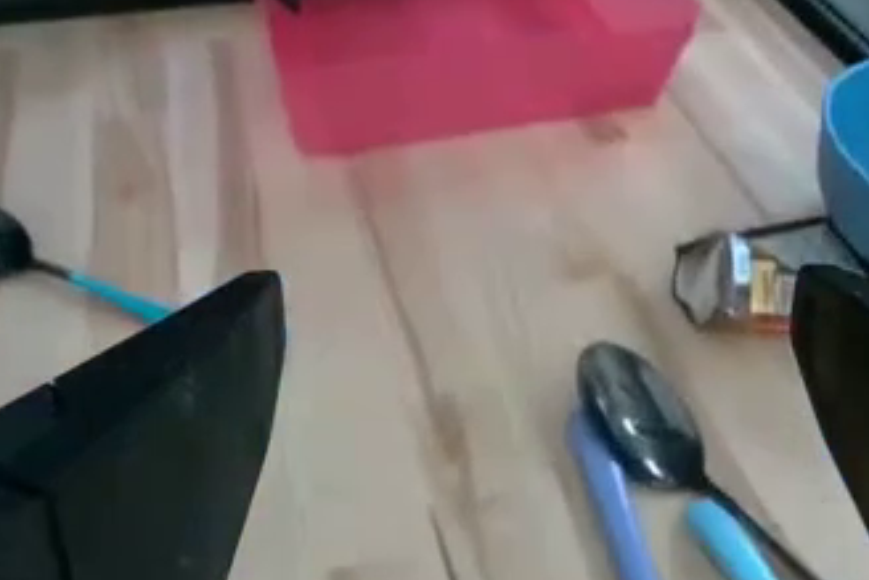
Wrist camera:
How far away is the packet seen at (743, 282) from the hand's fingertips (centimetres)? Roughly is fine. Number only.
32
